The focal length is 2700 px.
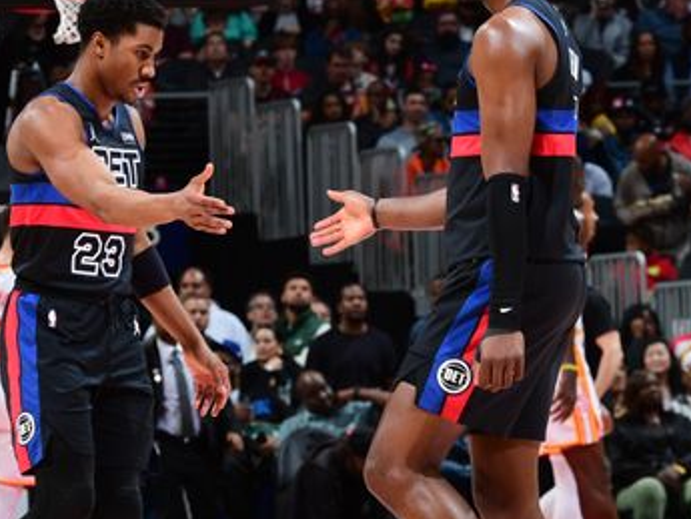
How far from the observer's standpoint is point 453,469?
15.1m

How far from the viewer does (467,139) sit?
7085 millimetres

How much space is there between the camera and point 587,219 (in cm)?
1147

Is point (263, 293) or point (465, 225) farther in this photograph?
point (263, 293)

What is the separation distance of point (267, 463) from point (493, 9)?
29.1ft

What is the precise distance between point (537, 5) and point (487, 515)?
136cm

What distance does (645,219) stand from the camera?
18515 mm

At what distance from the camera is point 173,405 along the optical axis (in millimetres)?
15124

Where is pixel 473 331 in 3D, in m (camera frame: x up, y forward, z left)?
(-0.18, 6.92, -0.33)

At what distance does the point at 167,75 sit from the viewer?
20950mm

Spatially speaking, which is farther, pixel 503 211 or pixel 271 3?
pixel 271 3

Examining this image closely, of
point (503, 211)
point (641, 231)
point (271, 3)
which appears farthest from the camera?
point (641, 231)

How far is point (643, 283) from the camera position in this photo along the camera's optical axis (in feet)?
56.6

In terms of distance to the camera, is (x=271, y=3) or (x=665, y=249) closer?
(x=271, y=3)

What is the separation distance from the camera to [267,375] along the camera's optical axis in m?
16.6

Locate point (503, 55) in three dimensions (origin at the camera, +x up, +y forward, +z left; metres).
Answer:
(0.52, 6.87, -0.40)

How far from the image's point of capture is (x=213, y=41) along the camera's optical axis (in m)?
20.9

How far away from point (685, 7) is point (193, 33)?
4206 millimetres

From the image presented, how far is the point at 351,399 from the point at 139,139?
7650 millimetres

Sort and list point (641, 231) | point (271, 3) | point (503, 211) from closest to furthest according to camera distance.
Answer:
point (503, 211)
point (271, 3)
point (641, 231)

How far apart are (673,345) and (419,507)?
10151 millimetres

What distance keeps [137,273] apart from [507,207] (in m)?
1.47

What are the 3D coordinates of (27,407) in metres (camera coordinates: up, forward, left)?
(-0.41, 7.43, 0.88)
